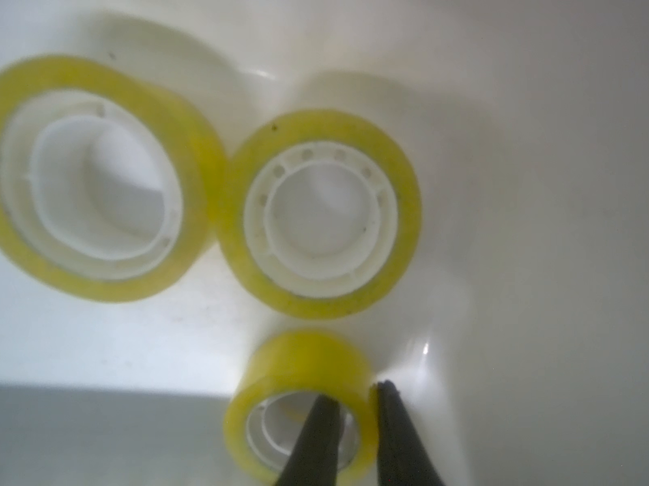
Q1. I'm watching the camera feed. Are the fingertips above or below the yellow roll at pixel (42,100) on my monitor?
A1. below

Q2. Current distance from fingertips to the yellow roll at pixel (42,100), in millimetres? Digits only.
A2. 105

